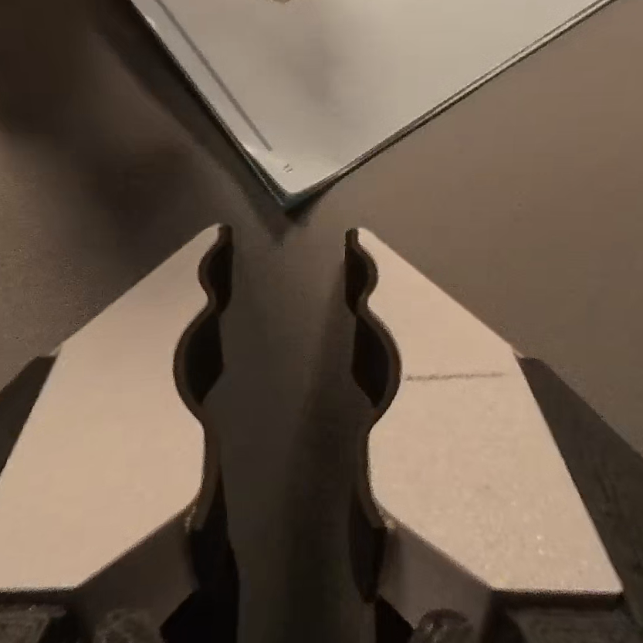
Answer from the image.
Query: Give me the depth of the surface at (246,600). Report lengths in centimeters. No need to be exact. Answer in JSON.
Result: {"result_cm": 14}
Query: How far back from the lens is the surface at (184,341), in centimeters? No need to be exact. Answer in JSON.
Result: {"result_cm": 10}
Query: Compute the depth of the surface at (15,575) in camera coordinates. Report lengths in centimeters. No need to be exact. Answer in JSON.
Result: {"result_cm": 6}
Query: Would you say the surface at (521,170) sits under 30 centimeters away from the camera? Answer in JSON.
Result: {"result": true}
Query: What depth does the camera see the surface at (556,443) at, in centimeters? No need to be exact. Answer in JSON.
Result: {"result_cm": 8}
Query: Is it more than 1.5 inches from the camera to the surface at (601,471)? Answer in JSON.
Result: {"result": true}
